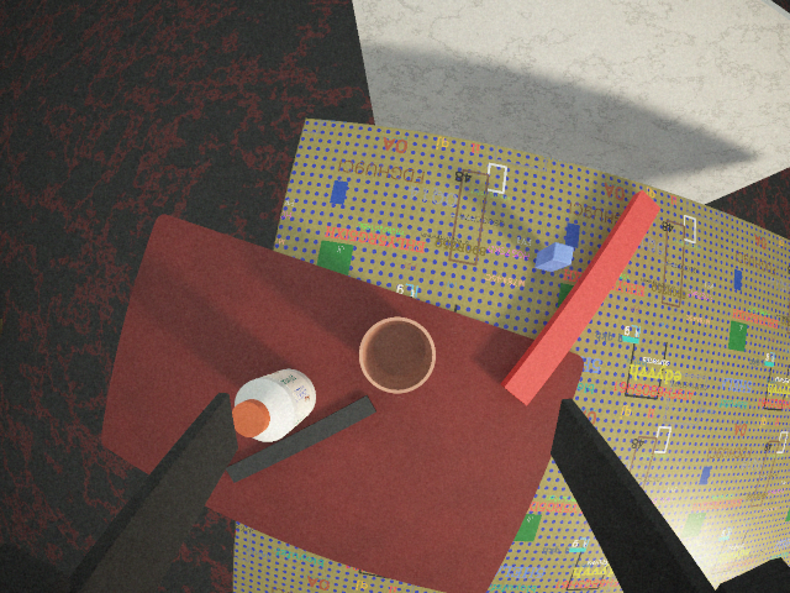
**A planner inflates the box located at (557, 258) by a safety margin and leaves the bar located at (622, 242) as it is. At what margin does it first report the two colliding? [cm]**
3.0

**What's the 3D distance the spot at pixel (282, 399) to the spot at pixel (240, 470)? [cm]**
15.9

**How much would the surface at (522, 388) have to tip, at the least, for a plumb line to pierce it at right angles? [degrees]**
0

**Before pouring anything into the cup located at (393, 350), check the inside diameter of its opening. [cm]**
6.0

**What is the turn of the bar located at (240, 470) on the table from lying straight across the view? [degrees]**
30

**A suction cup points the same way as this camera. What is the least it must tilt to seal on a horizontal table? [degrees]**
4

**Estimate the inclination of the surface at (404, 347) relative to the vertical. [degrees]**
90

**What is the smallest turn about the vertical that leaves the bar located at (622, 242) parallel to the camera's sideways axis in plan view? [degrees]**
51

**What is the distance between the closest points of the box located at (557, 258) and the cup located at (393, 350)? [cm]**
13.8

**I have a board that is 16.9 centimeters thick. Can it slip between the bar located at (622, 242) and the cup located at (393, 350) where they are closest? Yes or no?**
no

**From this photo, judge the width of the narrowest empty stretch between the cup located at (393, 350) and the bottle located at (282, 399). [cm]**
6.7

